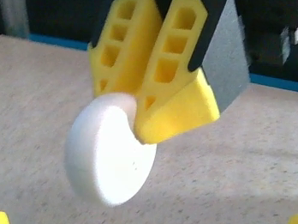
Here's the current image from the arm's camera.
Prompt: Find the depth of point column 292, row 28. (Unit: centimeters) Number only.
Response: 16.6

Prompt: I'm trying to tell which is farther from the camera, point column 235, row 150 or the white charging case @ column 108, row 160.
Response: point column 235, row 150

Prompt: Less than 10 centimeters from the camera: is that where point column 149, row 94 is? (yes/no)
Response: no

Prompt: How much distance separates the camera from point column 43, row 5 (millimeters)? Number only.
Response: 769

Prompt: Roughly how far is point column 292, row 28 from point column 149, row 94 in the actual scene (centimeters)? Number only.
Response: 8.4

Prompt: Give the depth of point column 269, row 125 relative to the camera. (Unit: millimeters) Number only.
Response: 498

